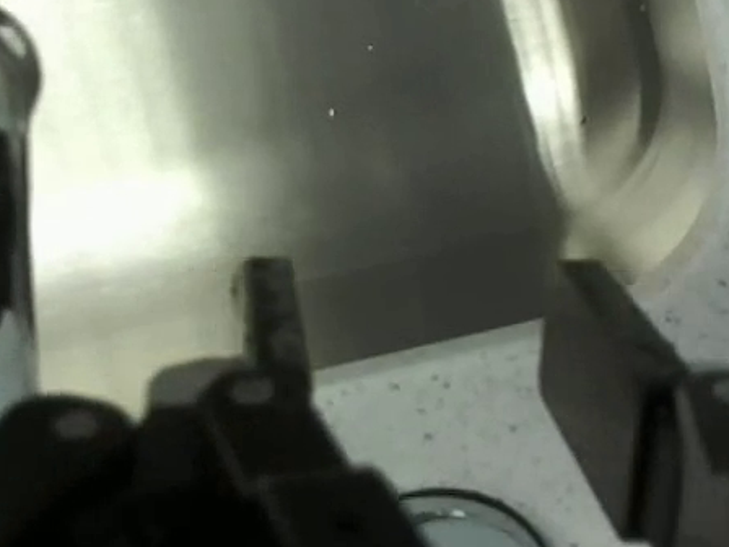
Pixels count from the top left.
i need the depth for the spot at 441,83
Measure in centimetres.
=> It's about 43.5 centimetres away.
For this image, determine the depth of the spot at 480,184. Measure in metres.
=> Depth: 0.442 metres.
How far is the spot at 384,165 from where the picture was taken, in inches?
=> That's 17.6 inches.
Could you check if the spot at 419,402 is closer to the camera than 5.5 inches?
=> no
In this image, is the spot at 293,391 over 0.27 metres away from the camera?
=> no
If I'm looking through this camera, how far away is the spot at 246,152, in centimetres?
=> 45.0 centimetres.
